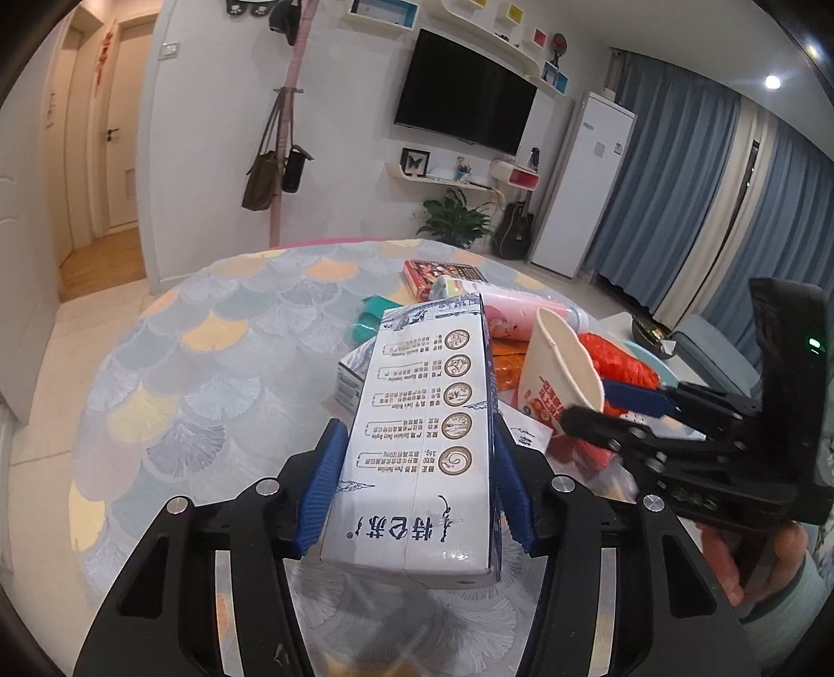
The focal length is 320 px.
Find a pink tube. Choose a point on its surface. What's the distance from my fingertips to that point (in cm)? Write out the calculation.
Where the fingertips would meet: pixel (416, 427), depth ≈ 13.1 cm
Pink tube: pixel (511, 311), depth ≈ 26.9 cm
Ahead = object depth - fingertip depth = 26.9 - 13.1 = 13.8 cm
Right of the fingertips ≈ 8.2 cm
Down from the fingertips ≈ -6.3 cm
Straight-line distance = sqrt(ahead^2 + right^2 + down^2) = sqrt(13.8^2 + 8.2^2 + (-6.3)^2) = 17.2 cm
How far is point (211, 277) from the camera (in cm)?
27.0
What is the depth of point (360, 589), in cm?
11.8
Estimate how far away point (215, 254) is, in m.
1.386
